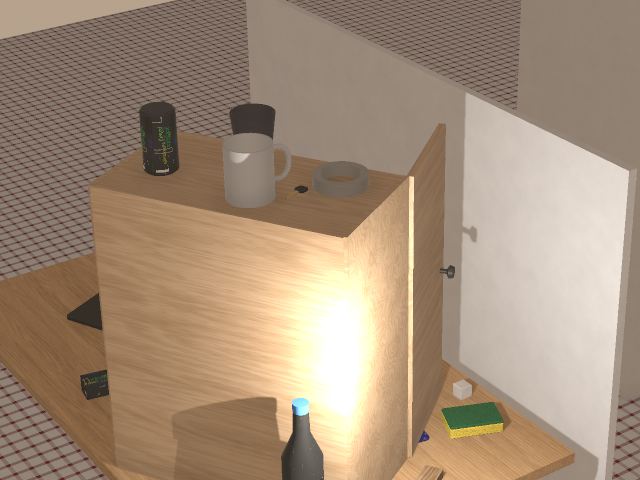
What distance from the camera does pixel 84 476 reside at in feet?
13.953

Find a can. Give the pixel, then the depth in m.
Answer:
[159, 138], 2.754 m

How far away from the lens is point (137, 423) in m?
2.968

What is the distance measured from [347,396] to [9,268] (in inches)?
113.16

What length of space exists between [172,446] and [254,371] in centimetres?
29.0

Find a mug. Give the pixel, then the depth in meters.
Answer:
(251, 169), 2.634 meters

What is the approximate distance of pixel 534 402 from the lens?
3.273 m

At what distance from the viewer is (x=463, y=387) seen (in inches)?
127.04

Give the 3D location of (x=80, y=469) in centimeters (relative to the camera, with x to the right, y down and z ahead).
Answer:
(-66.9, 64.1, 428.2)

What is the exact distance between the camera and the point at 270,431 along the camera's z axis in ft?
9.254

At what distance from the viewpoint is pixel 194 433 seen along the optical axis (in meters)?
2.910

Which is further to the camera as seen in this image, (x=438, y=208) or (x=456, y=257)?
(x=456, y=257)

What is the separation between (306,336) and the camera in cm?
268.5

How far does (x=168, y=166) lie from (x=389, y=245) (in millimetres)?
426

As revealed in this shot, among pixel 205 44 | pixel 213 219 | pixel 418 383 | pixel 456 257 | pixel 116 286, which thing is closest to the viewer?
pixel 213 219

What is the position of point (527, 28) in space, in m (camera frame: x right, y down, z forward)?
(0.600, -0.612, 4.440)

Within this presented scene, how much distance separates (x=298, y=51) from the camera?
3.702 m

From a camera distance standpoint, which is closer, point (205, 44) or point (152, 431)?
point (152, 431)

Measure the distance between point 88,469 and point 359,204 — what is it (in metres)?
1.897
